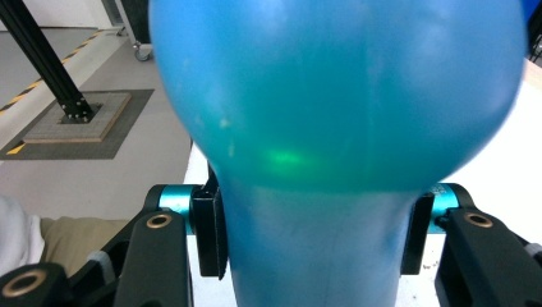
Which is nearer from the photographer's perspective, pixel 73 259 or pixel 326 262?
pixel 326 262

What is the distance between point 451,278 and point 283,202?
52mm

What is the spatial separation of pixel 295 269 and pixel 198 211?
0.032m

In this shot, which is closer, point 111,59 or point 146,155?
point 146,155

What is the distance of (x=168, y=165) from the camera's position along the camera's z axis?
133.0 cm

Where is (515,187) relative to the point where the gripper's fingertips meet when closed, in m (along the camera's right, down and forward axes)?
(0.248, 0.029, 0.176)

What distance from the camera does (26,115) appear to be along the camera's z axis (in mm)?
1684

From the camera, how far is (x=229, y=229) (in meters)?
0.076

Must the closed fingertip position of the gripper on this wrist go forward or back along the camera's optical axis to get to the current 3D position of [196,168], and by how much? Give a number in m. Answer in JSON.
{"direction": "forward", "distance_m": 0.217}

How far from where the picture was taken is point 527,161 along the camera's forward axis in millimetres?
313

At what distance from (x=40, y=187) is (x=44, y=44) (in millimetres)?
694

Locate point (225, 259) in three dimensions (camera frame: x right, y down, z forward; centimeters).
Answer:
(-1.4, 3.4, 8.9)

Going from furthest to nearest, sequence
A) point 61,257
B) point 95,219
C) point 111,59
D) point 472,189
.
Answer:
point 111,59 > point 95,219 > point 61,257 > point 472,189

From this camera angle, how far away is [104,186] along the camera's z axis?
125.0 cm

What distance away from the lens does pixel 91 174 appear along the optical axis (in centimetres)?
130.7

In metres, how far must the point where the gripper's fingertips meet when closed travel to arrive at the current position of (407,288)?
0.181

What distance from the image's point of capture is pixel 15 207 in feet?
1.263

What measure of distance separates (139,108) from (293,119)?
187.3 cm

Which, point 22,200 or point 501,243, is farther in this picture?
point 22,200

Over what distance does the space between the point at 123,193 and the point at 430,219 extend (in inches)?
52.56

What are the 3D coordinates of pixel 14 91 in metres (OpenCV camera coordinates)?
(-1.768, -0.425, 1.908)

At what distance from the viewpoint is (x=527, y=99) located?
399 mm

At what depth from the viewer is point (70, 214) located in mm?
1141

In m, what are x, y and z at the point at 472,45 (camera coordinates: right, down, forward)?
(0.032, -0.017, 0.044)

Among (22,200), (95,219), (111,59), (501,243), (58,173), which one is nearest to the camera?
(501,243)

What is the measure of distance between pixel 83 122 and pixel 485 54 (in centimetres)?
189.1

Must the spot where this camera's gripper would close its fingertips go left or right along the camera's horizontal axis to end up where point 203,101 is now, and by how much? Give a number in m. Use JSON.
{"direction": "left", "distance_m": 0.021}
